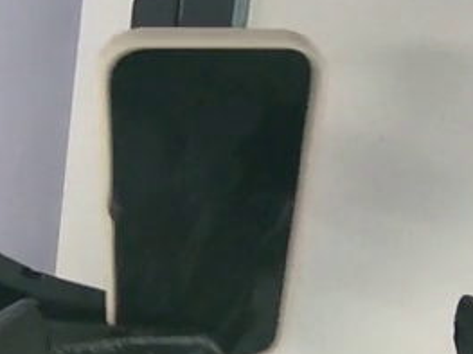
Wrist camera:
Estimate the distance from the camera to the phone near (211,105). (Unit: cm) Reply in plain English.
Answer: It's 23.4 cm away.
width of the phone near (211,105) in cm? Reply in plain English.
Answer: My estimate is 6.9 cm.
